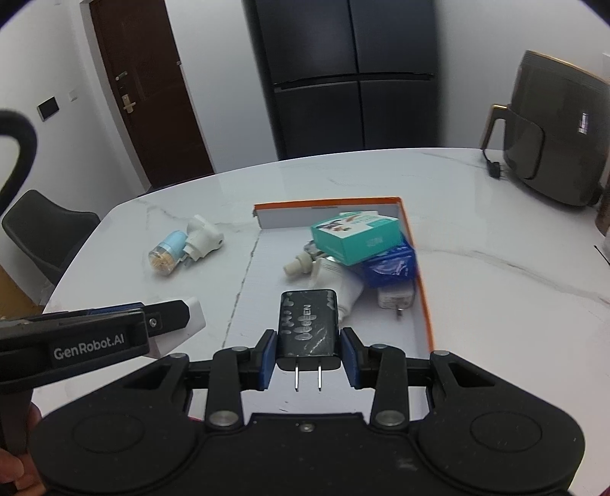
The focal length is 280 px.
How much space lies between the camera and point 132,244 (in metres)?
0.53

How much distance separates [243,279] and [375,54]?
4.144ft

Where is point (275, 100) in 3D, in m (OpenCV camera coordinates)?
(-0.154, -0.823, 1.217)

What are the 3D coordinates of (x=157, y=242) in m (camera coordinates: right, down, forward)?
(-0.298, -0.052, 0.516)

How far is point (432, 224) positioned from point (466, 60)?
3.384ft

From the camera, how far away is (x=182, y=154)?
2208 mm

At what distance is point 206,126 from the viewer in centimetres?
124.0

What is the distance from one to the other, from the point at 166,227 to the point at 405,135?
1281 mm

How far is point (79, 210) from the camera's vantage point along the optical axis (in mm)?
1545

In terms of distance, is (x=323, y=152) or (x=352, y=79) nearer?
(x=352, y=79)

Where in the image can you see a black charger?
[308,324]

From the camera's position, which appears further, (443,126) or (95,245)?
(443,126)

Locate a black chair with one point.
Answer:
[45, 232]

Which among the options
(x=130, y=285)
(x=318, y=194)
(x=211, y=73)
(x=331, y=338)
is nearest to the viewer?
(x=331, y=338)

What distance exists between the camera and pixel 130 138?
2024 mm

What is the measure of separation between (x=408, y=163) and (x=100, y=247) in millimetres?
752

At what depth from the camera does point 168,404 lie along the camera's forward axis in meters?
0.06

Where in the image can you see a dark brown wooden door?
[152,95]

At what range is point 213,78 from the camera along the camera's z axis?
107.1 cm

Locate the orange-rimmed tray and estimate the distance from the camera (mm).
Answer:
[422,302], 279 mm

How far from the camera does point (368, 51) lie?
3.348 feet
